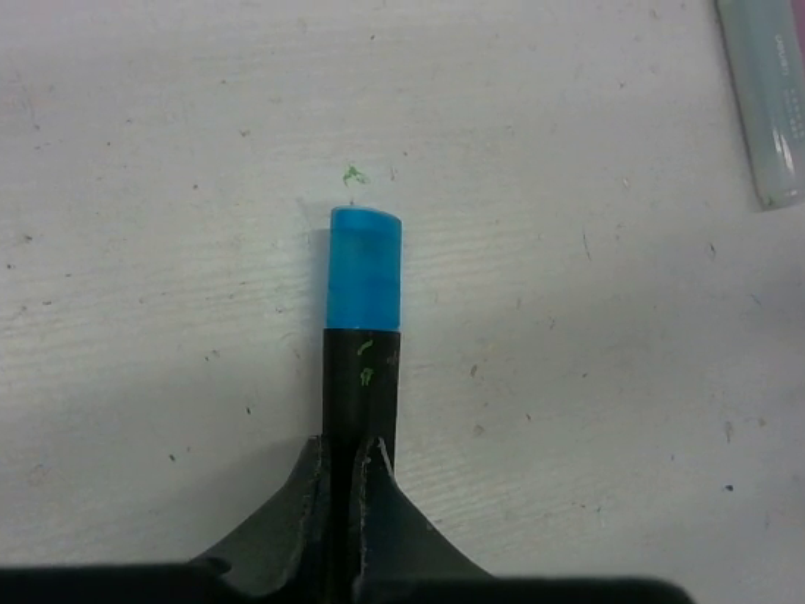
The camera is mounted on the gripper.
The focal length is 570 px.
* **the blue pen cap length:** 3.2 cm
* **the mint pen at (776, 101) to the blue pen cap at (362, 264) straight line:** 16.2 cm
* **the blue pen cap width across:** 2.0 cm
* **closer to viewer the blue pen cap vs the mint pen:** the blue pen cap
